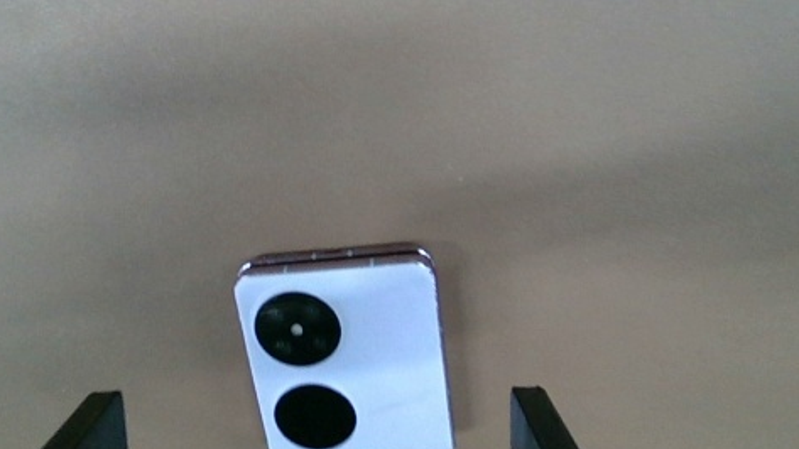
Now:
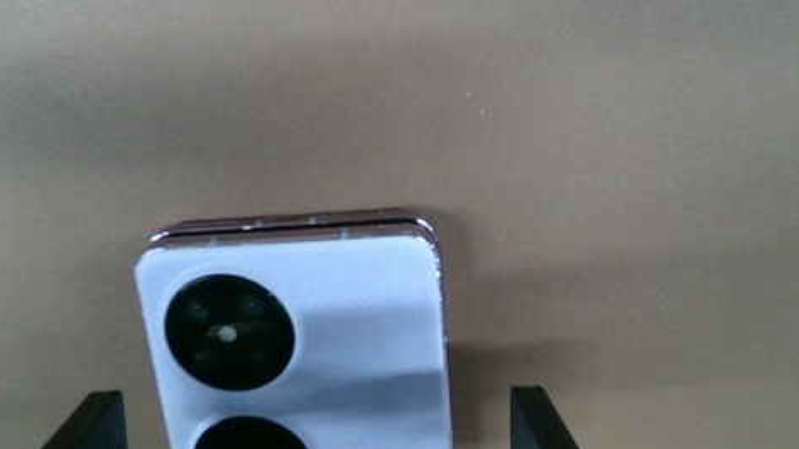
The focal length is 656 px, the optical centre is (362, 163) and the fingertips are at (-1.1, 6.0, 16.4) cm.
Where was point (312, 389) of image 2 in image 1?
[353, 365]
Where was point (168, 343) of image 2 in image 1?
[256, 336]
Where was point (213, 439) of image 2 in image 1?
[288, 399]
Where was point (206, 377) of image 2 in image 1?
[283, 358]
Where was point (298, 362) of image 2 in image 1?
[343, 347]
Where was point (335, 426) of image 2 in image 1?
[369, 388]
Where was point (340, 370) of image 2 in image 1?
[372, 352]
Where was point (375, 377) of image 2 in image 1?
[396, 356]
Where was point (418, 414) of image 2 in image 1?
[425, 380]
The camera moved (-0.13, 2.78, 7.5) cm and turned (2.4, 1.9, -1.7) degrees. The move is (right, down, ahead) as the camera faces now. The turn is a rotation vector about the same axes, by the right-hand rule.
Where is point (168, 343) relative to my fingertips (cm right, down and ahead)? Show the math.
Same point in image 1: (256, 336)
Lens distortion: small
Corrected for the turn = (256, 336) rotated by (-2.4, -1.9, 1.7) degrees = (227, 363)
Shift in x = 227 − 168 = 59 px
Pixels from centre = 227 − 362 = -135 px
Depth = (focal length × move right − pixels from centre × move ahead) ÷ shift = (656 × (-0.13) − (-135) × 7.5) ÷ 59 = (-85.28 − (-1012.5)) ÷ 59 = 927.22 ÷ 59 = 15.7 cm
Right of the camera = (x − centre x) × depth ÷ focal length = (168 − 362) × 15.7 ÷ 656 = -4.6 cm
Down from the camera = (y − centre y) × depth ÷ focal length = (343 − 163) × 15.7 ÷ 656 = 4.3 cm
From the fingertips = (right, down, depth) − fingertips = (-4.6, 4.3, 15.7) − (-1.1, 6.0, 16.4) = (-3.5, -1.7, -0.7) cm
If I closed now, would that point be between the fingertips? maybe
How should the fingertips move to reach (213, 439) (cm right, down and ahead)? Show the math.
Same point in image 1: (288, 399)
Lens distortion: small
Corrected for the turn = (288, 399) rotated by (-2.4, -1.9, 1.7) degrees = (257, 429)
Shift in x = 257 − 213 = 44 px
Pixels from centre = 257 − 362 = -105 px
Depth = (focal length × move right − pixels from centre × move ahead) ÷ shift = (656 × (-0.13) − (-105) × 7.5) ÷ 44 = (-85.28 − (-787.5)) ÷ 44 = 702.22 ÷ 44 = 16.0 cm
Right of the camera = (x − centre x) × depth ÷ focal length = (213 − 362) × 16.0 ÷ 656 = -3.6 cm
Down from the camera = (y − centre y) × depth ÷ focal length = (439 − 163) × 16.0 ÷ 656 = 6.7 cm
From the fingertips = (right, down, depth) − fingertips = (-3.6, 6.7, 16.0) − (-1.1, 6.0, 16.4) = (-2.5, 0.7, -0.4) cm
If I closed now, would that point be between the fingertips? maybe
